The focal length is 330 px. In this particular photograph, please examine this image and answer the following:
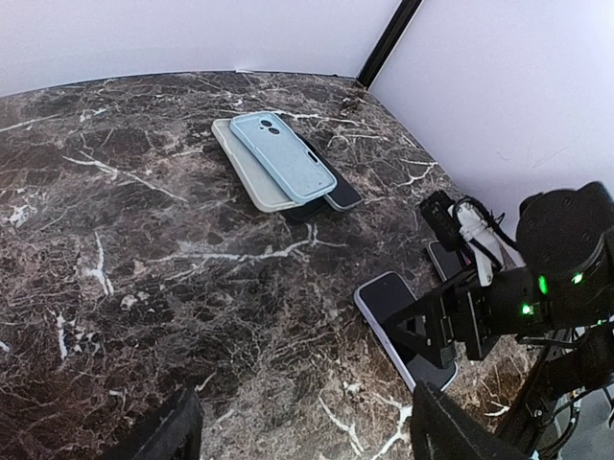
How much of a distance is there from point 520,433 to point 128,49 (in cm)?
81.3

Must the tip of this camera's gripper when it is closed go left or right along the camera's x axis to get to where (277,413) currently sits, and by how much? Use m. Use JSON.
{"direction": "left", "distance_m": 0.021}

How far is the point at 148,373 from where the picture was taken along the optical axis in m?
0.233

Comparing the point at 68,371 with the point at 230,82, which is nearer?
the point at 68,371

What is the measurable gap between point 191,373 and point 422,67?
761 mm

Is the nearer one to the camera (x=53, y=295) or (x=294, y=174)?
(x=53, y=295)

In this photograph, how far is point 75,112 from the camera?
35.8cm

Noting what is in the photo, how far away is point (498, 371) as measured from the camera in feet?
1.204

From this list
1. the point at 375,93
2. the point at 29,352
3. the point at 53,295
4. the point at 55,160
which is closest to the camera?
the point at 29,352

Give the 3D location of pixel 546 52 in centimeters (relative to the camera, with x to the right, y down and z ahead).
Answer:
(47.1, -34.1, 43.8)

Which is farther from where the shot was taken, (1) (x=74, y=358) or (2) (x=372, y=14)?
(2) (x=372, y=14)

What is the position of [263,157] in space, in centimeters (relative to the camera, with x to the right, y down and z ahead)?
(-4.2, -8.7, 38.0)

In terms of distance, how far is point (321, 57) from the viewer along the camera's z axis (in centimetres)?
67.0

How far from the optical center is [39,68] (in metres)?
0.351

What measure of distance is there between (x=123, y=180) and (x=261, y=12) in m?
0.402

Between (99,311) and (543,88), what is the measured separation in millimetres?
760

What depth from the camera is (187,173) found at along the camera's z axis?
37.2 centimetres

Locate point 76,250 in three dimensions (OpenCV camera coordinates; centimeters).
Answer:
(-21.2, 1.8, 26.5)

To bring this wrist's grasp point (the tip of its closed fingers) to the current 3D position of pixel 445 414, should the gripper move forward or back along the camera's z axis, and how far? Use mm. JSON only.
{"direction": "back", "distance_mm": 23}

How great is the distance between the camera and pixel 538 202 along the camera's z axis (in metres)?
0.166

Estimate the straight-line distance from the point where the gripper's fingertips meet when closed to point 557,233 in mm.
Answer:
163

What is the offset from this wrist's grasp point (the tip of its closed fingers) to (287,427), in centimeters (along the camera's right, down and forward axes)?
(-1.2, 11.4, 15.5)

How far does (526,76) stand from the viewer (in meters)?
0.489

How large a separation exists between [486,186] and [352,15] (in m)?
0.470

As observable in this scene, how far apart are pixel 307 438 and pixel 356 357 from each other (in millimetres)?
98

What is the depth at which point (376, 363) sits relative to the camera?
1.037ft

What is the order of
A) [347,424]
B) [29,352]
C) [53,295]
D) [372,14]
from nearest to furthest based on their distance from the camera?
[29,352] → [53,295] → [347,424] → [372,14]
